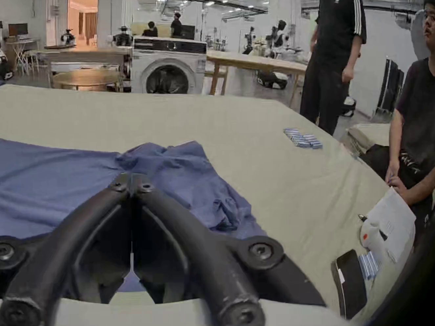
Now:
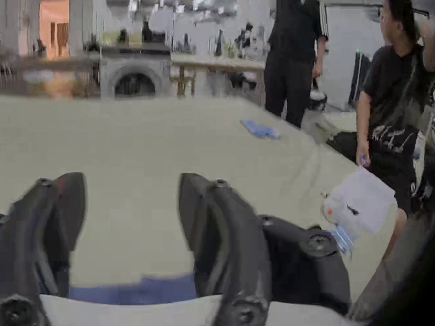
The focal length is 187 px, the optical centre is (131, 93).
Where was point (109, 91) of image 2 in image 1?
[140, 85]
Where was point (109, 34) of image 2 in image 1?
[138, 26]
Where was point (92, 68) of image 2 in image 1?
[122, 60]
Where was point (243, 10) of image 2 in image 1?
[274, 7]
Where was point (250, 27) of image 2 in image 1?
[282, 25]
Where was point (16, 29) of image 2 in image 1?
[44, 19]
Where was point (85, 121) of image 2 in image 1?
[119, 120]
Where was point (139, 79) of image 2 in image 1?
[170, 73]
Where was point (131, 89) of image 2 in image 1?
[161, 82]
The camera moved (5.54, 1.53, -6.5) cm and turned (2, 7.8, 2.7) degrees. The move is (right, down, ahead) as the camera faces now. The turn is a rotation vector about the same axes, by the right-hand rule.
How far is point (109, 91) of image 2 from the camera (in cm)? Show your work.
Match in image 1: (140, 85)
Lens distortion: small
Corrected for the turn = (140, 85) rotated by (-2, -7.8, -2.7) degrees = (114, 92)
Disparity in x = 114 − 109 = 5 px, too small to triangulate
Depth by eye ≈ 156.2 cm
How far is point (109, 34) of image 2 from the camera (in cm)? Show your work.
Match in image 1: (138, 26)
Lens distortion: small
Corrected for the turn = (138, 26) rotated by (-2, -7.8, -2.7) degrees = (110, 33)
Disparity in x = 110 − 109 = 1 px, too small to triangulate
Depth by eye ≈ 769.1 cm
